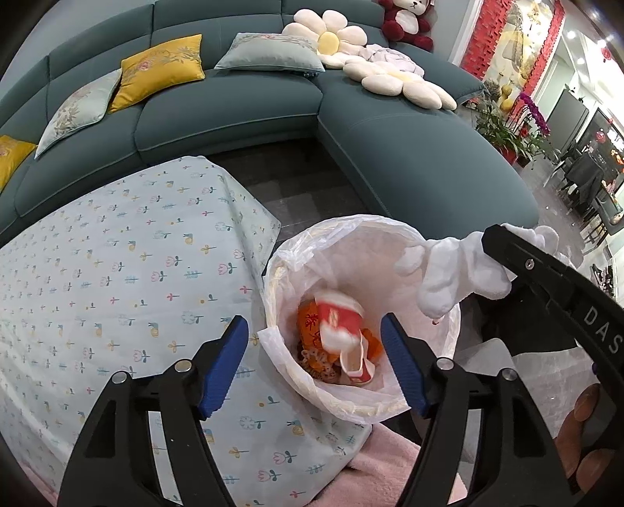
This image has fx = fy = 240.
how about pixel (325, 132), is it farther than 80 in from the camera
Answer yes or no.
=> no
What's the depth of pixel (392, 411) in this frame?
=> about 7.7 in
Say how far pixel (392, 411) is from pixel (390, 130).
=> about 26.9 in
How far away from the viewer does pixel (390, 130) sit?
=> about 24.1 in
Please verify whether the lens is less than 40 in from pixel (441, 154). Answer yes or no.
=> yes
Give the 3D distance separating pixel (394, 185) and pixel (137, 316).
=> about 23.0 in
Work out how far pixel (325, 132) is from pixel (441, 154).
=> about 16.1 in
